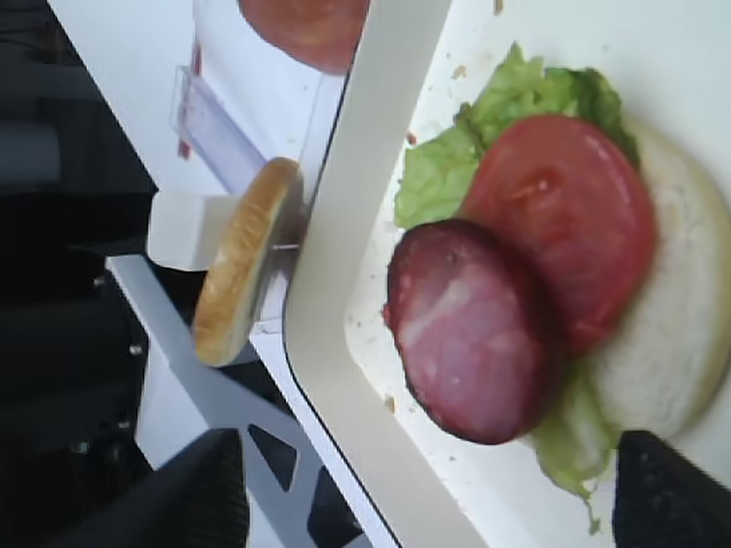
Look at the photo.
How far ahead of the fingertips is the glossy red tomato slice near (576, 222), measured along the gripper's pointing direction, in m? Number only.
0.046
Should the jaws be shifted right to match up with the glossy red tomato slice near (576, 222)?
Yes
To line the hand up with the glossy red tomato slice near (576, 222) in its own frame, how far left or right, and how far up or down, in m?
right 0.034; up 0.036
